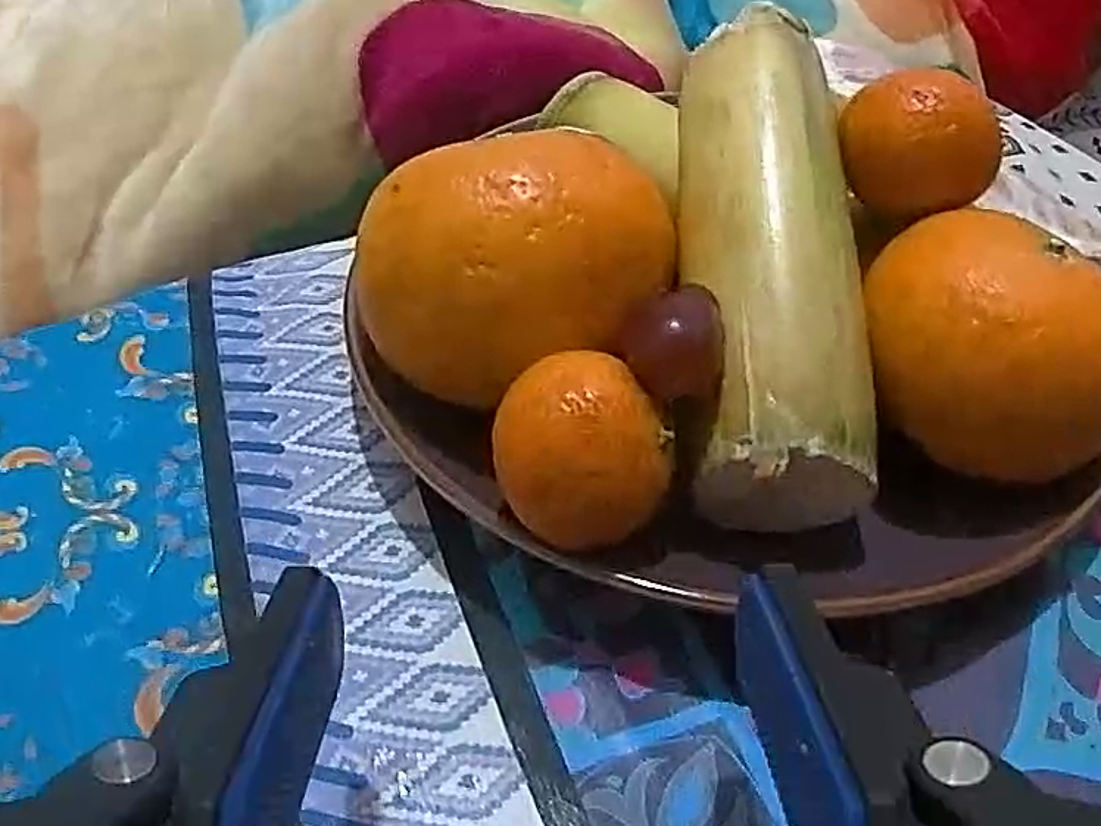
Prompt: If this photo were rotated a quarter turn clockwise, which part would the plate at [936, 535] end up in, top or bottom?
A: bottom
B: top
Response: A

Prompt: Someone mistakenly called the smaller of these two the bigger one. Which did they call bigger, the long yellow-green fruit at [764, 202] or the grape at [674, 334]?
A: the long yellow-green fruit
B: the grape
Response: B

Prompt: Set down on a tray, which would leave more free space on it, the long yellow-green fruit at [764, 202] or the grape at [674, 334]?
A: the long yellow-green fruit
B: the grape
Response: B

Prompt: Starting from the centre of the picture, which direction leads away from the plate at [936, 535], right or left?
A: left
B: right
Response: A

Prompt: Starting from the middle of the photo, should the arm slide right or left to touch the long yellow-green fruit at [764, 202]?
A: right
B: left
Response: A

Prompt: Moving sideways, through which edge could the long yellow-green fruit at [764, 202] leave the frame after the shorter trip: right or left?
A: right
B: left
Response: A

